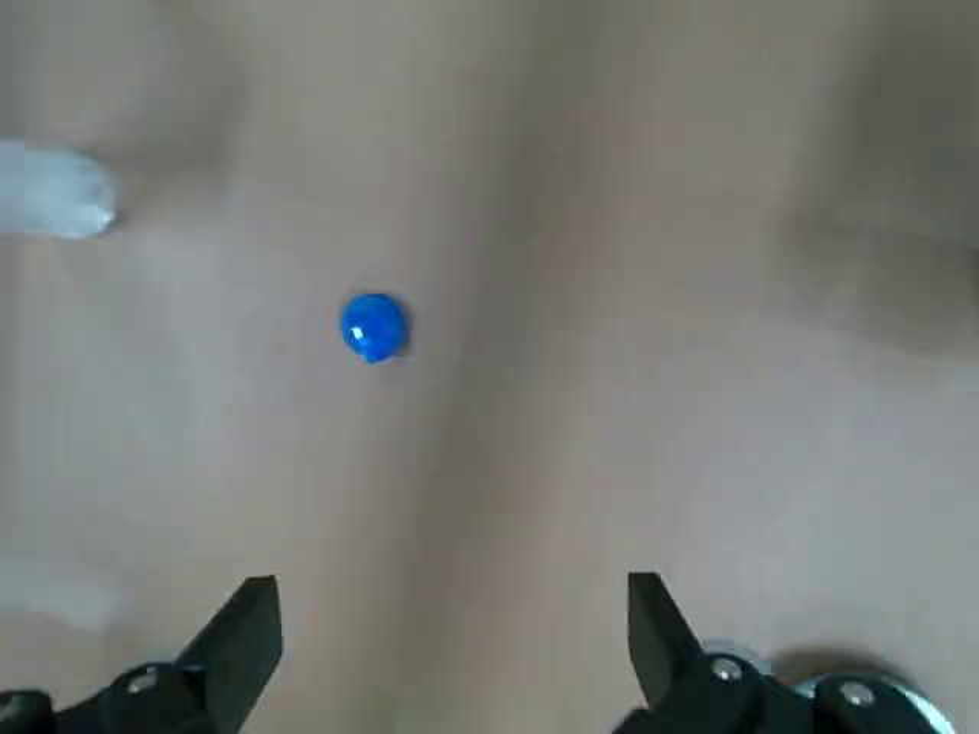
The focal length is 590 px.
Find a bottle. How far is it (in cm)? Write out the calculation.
Pixel: (54, 196)
Edges: (58, 150), (58, 237)
Size in the image = 237 - 150 = 87 px
Physical size: about 8.2 cm
Distance = focal length * physical size / size in the image = 590 * 8.2 / 87 = 55.6 cm
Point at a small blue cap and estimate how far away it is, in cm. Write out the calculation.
Pixel: (374, 328)
Edges: (375, 292), (375, 363)
Size in the image = 363 - 292 = 71 px
Physical size: about 7.0 cm
Distance = focal length * physical size / size in the image = 590 * 7.0 / 71 = 58.2 cm
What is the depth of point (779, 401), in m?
0.562
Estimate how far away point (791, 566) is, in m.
0.584
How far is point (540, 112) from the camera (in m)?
0.551
